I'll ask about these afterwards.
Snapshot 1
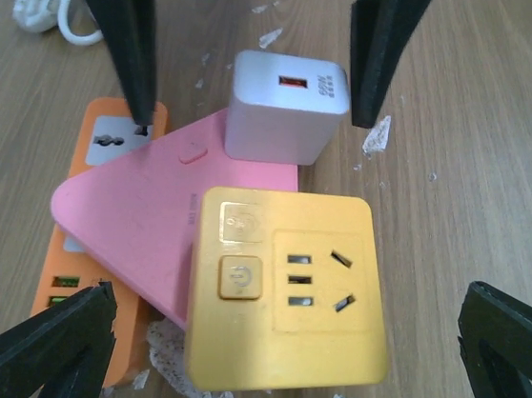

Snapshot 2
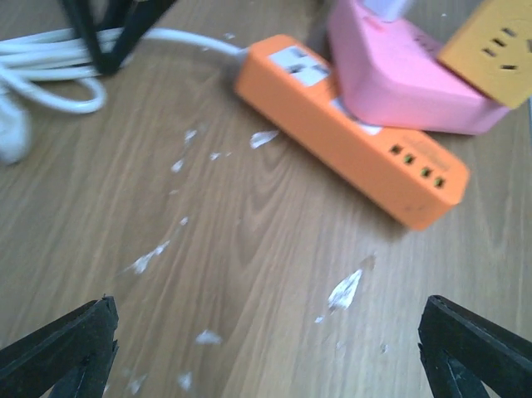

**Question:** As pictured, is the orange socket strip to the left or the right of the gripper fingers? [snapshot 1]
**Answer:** left

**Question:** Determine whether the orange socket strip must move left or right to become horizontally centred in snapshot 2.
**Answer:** left

